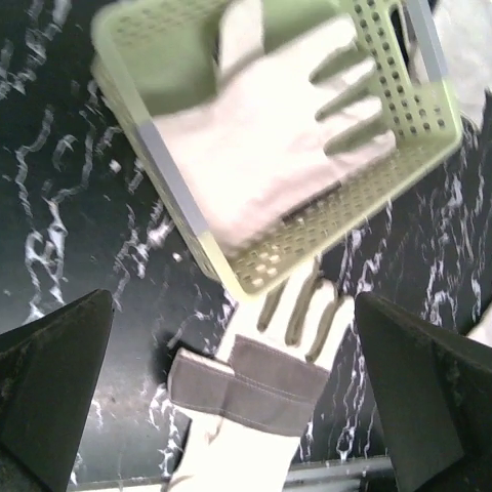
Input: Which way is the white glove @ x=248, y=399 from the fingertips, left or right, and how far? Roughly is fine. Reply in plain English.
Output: Something like 13 mm right.
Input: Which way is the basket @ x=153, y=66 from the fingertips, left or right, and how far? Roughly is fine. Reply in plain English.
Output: Something like 68 mm left.
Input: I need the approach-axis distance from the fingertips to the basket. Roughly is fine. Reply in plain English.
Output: Approximately 239 mm.
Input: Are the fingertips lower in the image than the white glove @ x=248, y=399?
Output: No.
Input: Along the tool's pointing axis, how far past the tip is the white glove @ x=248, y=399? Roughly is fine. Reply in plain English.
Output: Something like 53 mm.
